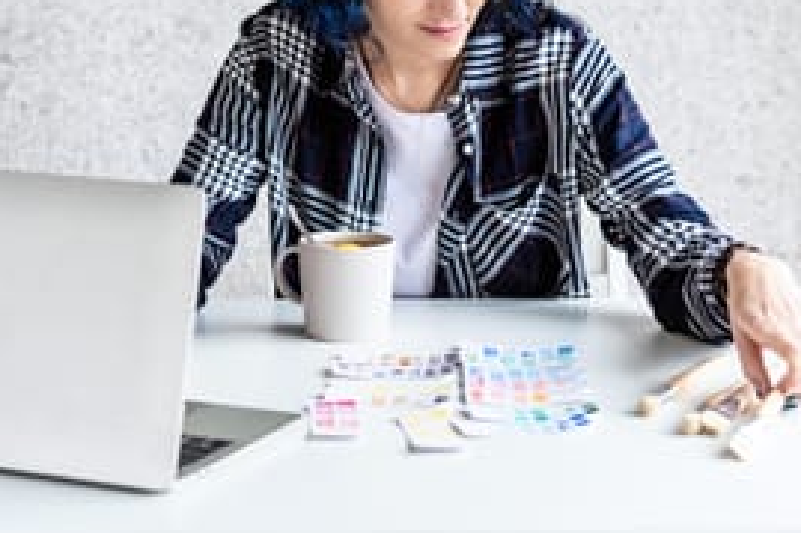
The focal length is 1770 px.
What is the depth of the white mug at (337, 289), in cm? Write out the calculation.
Endpoints: (343, 232), (343, 345)
Real span ≈ 10.5 cm
Span in the image = 345 - 232 = 113 px
Depth = focal length · real span / span in the image = 1770 · 10.5 / 113 = 164.5 cm
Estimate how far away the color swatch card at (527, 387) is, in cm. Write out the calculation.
Endpoints: (459, 410), (598, 407)
Real span ≈ 11.9 cm
Span in the image = √((598 - 459)² + (410 - 407)²) = 139 px
Depth = focal length · real span / span in the image = 1770 · 11.9 / 139 = 151.5 cm
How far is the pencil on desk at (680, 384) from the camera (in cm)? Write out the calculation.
Endpoints: (637, 414), (736, 360)
Real span ≈ 9.7 cm
Span in the image = √((736 - 637)² + (414 - 360)²) = 113 px
Depth = focal length · real span / span in the image = 1770 · 9.7 / 113 = 151.9 cm
